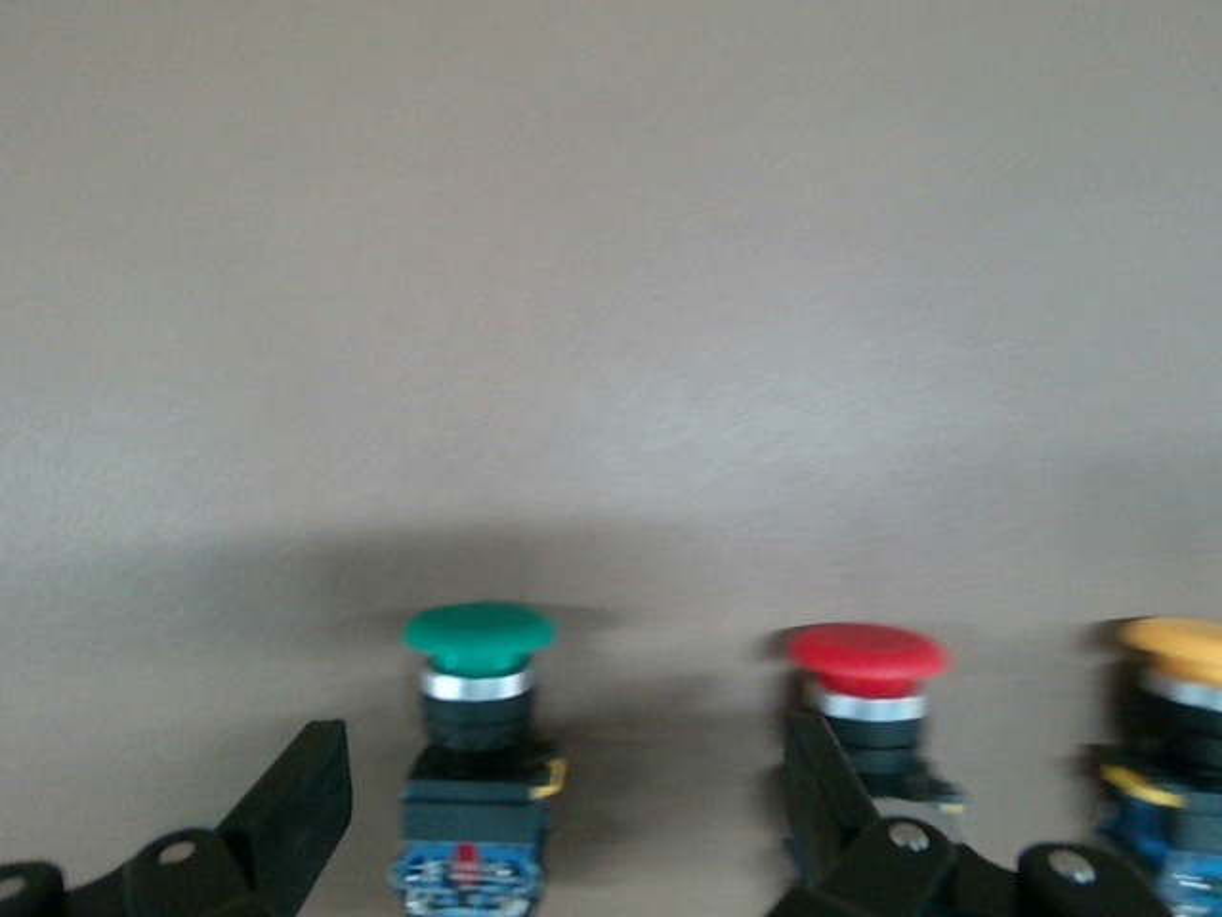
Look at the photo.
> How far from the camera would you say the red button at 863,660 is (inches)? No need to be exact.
7 in.
